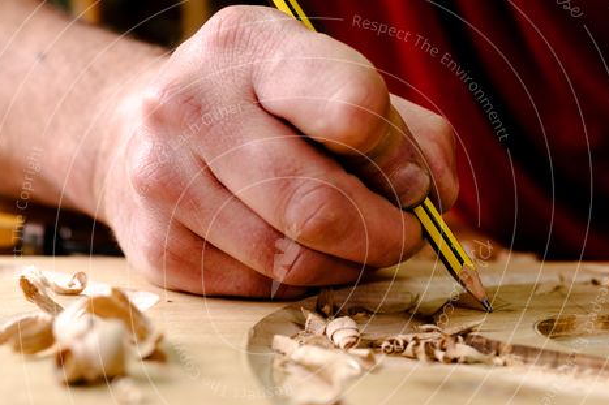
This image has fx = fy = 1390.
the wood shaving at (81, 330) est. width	3 centimetres.
